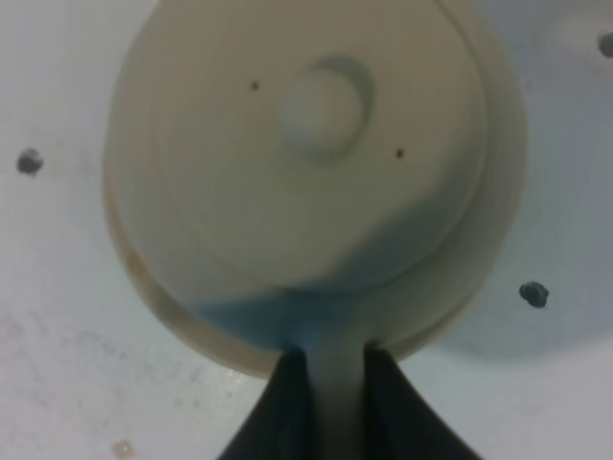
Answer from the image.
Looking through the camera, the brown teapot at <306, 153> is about 15 centimeters away.
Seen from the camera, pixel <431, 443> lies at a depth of 8 centimeters.
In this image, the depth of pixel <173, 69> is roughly 16 centimeters.
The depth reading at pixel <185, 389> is 18 centimeters.
